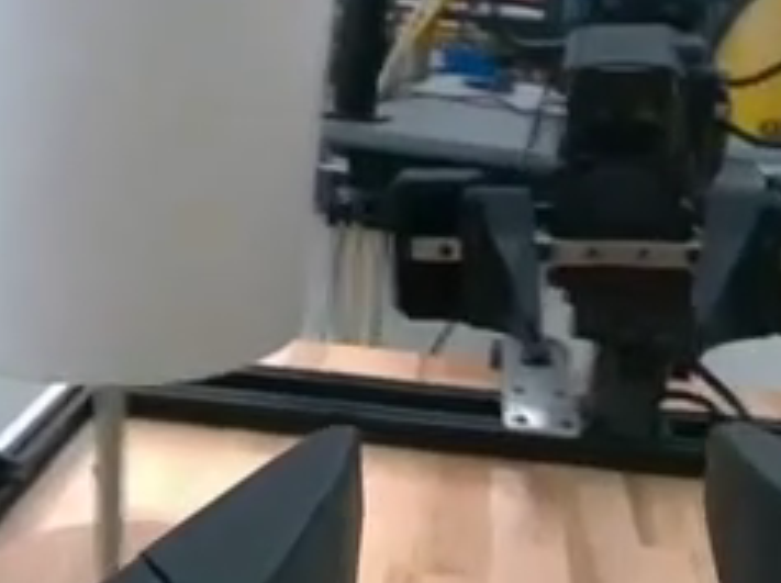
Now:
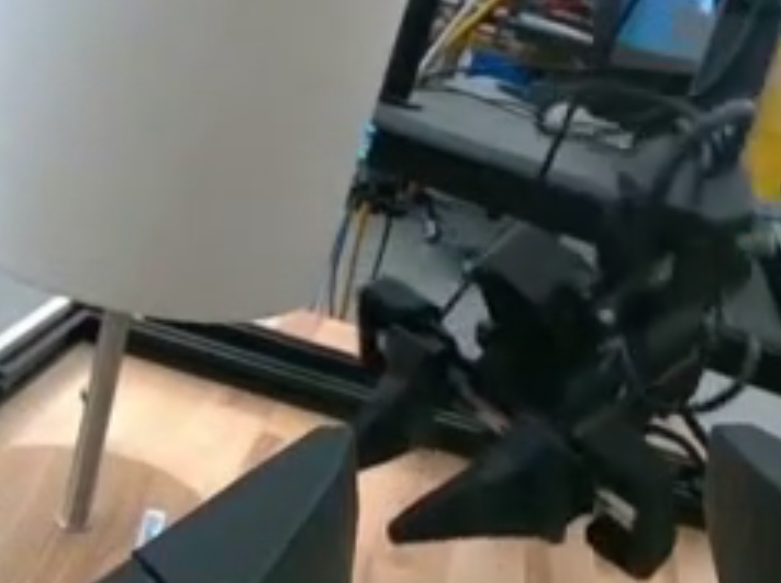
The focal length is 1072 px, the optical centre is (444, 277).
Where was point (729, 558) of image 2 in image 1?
on the gripper
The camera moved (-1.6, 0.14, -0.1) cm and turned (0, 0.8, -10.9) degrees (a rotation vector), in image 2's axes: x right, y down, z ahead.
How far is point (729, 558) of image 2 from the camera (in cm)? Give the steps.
Match in image 1: it moves with the camera, so can't triangulate
Estimated depth ≈ 9.9 cm
